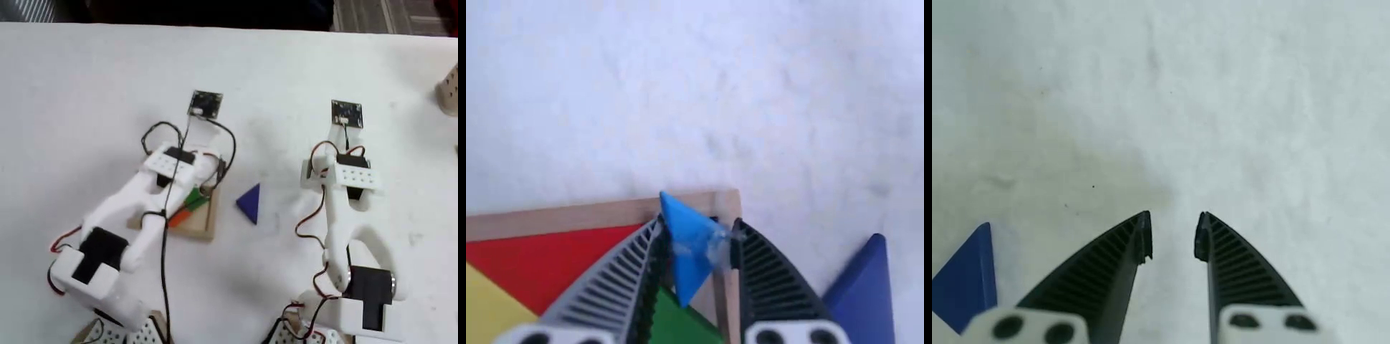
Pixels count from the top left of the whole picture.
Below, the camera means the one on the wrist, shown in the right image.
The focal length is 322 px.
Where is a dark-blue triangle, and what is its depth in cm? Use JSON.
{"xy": [964, 283], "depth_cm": 14.4}
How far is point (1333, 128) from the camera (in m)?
0.137
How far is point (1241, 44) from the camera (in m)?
0.134
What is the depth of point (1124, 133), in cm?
14.2
